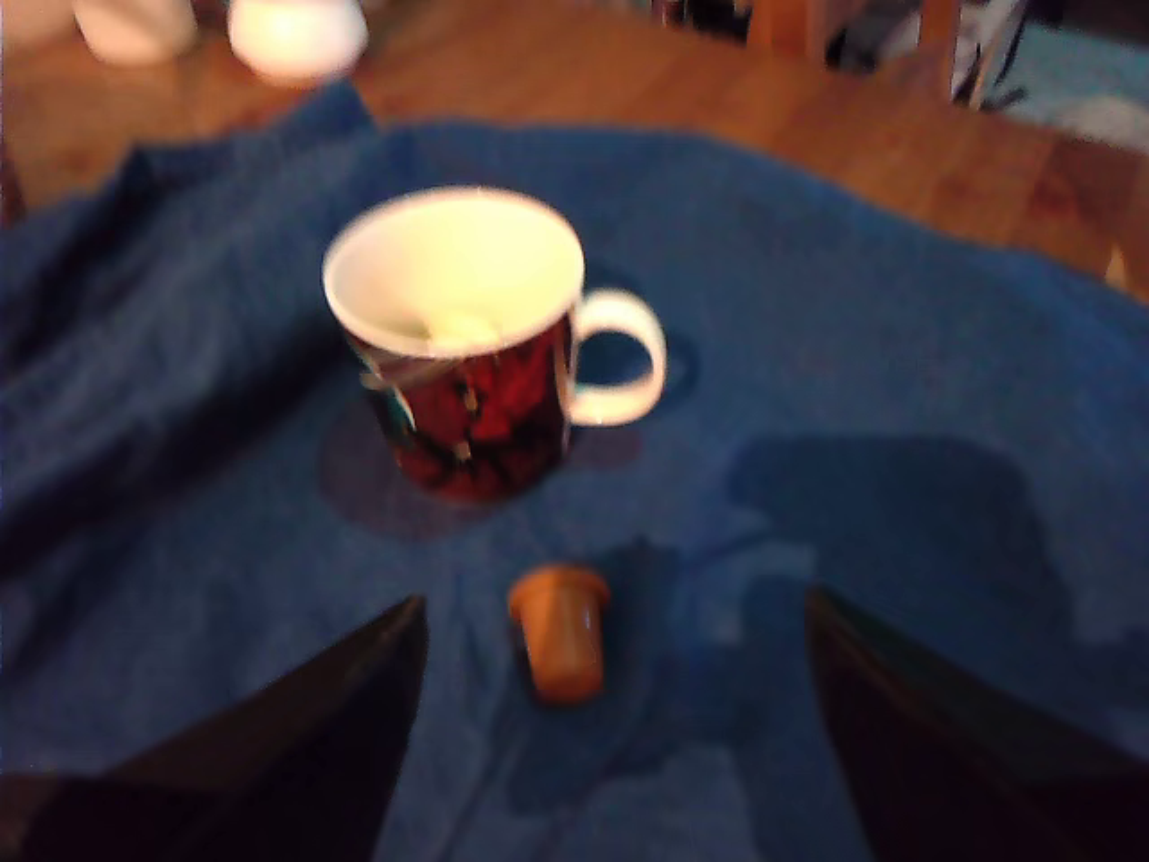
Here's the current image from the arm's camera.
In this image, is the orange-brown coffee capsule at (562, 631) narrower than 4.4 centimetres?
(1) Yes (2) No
(1)
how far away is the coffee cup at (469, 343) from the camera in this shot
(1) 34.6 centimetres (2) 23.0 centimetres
(2)
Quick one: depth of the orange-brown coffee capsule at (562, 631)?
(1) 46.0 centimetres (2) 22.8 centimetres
(2)
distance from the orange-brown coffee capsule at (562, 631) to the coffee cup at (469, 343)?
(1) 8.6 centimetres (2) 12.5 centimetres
(1)
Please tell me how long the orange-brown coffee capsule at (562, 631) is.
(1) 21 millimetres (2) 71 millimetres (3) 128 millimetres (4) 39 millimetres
(4)
